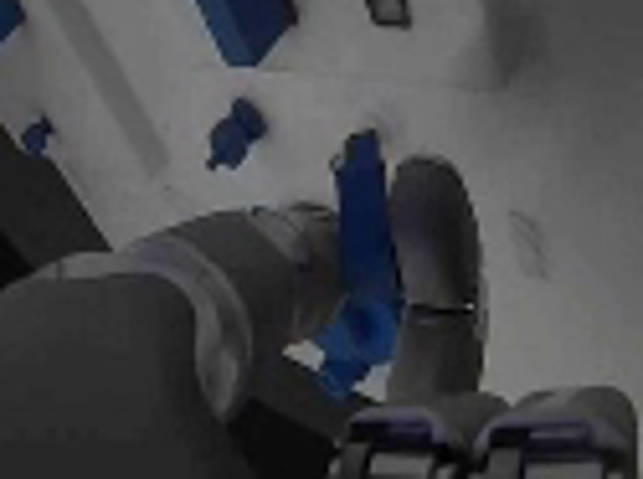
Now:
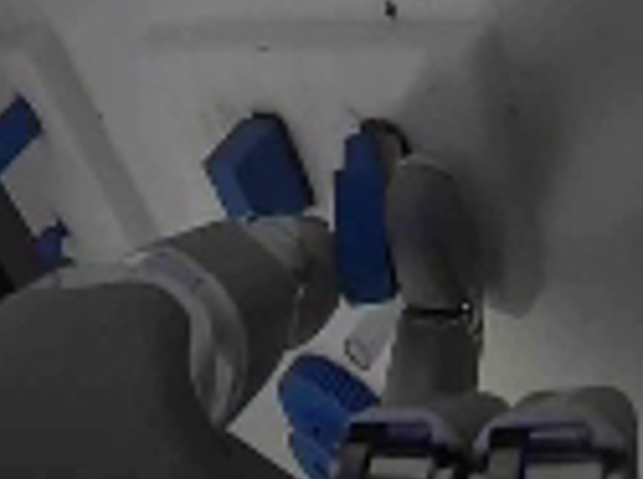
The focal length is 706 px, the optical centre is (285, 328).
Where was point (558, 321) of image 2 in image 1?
[536, 105]
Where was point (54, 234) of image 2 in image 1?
[36, 133]
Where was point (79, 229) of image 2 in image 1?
[63, 118]
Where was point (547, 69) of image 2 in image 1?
out of view
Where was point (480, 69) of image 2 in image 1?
out of view
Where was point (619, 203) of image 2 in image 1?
out of view
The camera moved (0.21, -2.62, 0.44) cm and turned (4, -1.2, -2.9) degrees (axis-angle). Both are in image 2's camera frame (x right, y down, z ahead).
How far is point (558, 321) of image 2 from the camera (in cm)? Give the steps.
Same point in image 1: (536, 105)
Lens distortion: too large to triangulate
Depth by eye: about 15.0 cm
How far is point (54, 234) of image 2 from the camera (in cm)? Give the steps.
Same point in image 1: (36, 133)
Lens distortion: too large to triangulate
Depth by eye: about 34.7 cm
